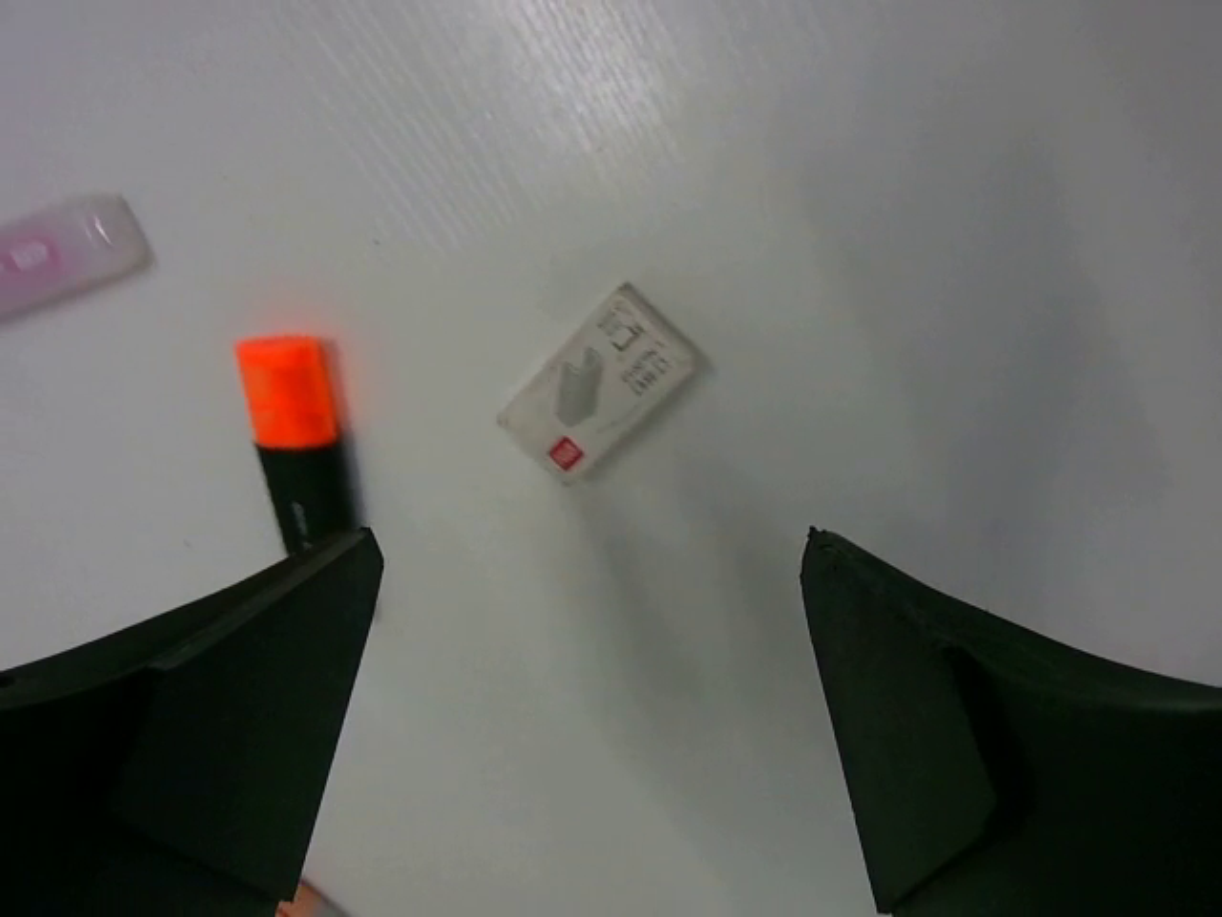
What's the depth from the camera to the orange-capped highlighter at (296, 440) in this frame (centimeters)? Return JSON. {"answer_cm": 23.3}
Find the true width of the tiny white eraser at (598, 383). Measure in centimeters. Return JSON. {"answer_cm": 3.0}
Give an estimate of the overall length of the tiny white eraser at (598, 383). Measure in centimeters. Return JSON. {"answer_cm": 5.6}
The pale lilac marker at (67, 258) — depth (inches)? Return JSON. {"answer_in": 9.0}
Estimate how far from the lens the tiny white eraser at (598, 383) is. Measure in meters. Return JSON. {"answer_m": 0.212}
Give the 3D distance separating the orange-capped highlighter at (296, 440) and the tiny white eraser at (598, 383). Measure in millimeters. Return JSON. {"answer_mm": 98}
